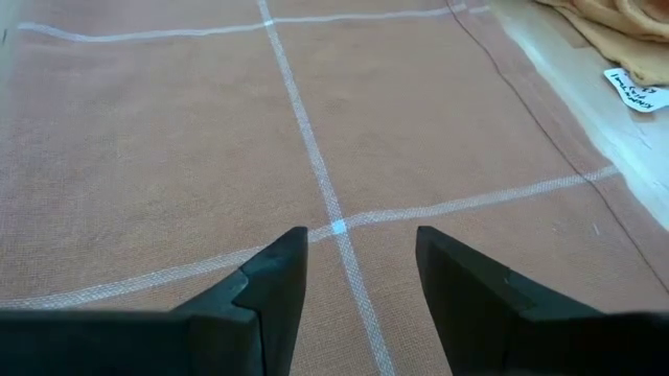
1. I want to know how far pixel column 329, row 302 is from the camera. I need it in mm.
It's about 159 millimeters away.
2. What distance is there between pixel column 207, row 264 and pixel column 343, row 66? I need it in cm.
Approximately 16.7 centimeters.
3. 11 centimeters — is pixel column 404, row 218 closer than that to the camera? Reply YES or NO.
NO
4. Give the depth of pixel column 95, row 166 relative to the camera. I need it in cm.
I'd say 18.5 centimeters.
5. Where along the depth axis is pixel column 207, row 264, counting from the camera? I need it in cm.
Close to 16.3 centimeters.
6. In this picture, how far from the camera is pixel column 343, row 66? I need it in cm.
Roughly 24.9 centimeters from the viewpoint.
